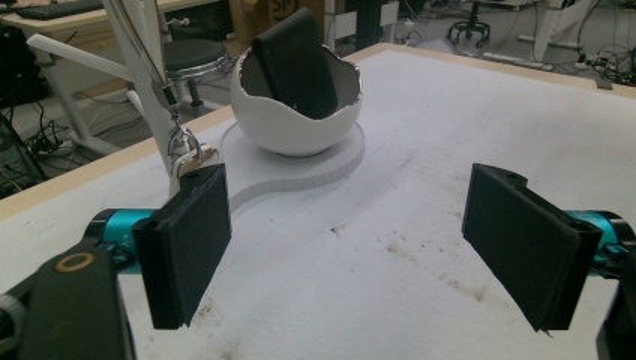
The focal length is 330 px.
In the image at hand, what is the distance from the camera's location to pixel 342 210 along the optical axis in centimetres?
30.0

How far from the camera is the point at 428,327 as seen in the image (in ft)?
0.69

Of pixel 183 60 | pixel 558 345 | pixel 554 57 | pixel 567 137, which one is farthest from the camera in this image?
pixel 554 57

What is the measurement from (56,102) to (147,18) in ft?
7.75

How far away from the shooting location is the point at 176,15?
2013 millimetres

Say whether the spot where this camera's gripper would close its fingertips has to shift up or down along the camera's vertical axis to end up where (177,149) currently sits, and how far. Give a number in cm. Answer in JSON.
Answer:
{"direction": "up", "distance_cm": 3.1}

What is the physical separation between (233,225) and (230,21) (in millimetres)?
2801

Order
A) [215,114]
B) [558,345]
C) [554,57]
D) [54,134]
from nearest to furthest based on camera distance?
[558,345] < [215,114] < [54,134] < [554,57]

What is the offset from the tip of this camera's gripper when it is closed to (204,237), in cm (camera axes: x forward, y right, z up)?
(-3.2, -3.8, -0.7)

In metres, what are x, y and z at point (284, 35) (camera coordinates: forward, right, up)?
(0.297, -0.031, 0.132)

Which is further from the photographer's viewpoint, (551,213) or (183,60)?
(183,60)

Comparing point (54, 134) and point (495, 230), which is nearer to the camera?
point (495, 230)

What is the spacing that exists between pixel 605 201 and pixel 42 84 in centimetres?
274.5

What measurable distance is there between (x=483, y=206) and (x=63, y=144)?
1.97m

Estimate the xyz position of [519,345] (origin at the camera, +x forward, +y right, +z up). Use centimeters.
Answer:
(20.0, 12.4, -10.2)

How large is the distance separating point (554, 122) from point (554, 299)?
0.46 m

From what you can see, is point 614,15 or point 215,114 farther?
point 614,15

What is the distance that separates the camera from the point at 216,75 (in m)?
2.31

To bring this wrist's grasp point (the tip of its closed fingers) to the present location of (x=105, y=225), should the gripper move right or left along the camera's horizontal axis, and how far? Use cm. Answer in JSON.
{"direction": "left", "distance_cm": 5.9}

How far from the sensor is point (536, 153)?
0.37 m

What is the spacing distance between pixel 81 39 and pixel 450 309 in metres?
2.07

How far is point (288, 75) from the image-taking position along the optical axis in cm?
30.6

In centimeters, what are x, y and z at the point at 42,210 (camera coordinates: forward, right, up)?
(31.1, -26.5, -2.9)

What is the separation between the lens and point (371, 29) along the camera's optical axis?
1418 millimetres

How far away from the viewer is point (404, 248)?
26.3cm

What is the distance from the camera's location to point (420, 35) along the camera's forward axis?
9.617ft

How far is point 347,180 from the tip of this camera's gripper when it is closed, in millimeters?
223
